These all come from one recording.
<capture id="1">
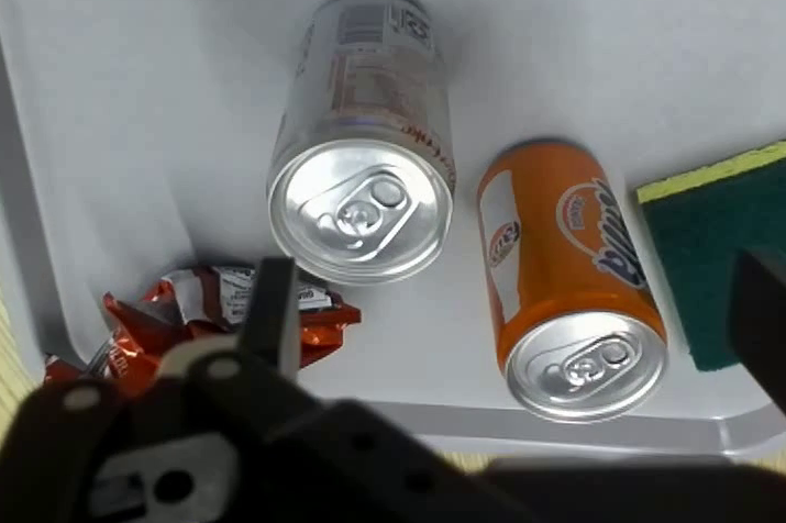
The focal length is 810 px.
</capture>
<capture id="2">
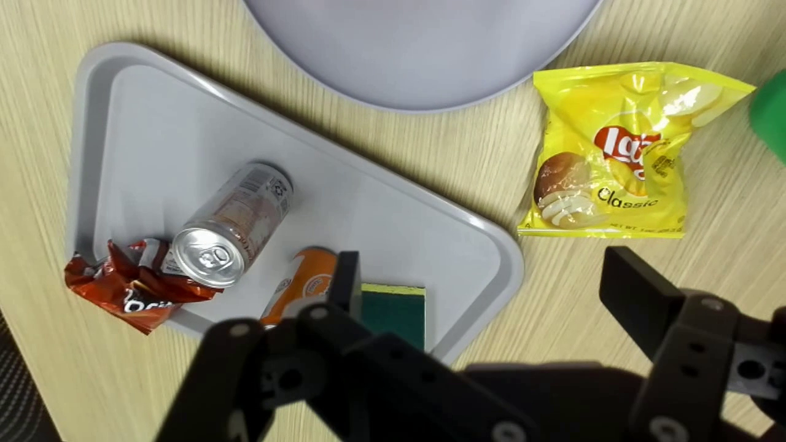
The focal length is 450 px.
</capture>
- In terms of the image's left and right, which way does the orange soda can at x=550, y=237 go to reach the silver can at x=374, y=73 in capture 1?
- Left
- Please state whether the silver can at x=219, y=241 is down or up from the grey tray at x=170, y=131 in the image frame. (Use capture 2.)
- Down
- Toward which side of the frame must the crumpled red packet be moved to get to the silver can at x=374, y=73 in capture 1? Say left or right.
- Right
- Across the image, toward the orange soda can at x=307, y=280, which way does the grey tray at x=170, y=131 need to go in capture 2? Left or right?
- Right
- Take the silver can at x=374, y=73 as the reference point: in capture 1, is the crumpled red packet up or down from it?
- Down
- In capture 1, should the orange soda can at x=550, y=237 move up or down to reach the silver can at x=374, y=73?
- Up
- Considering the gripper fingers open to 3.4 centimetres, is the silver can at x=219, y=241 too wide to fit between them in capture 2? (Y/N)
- Y
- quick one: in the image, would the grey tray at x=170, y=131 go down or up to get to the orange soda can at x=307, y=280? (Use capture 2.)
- Down
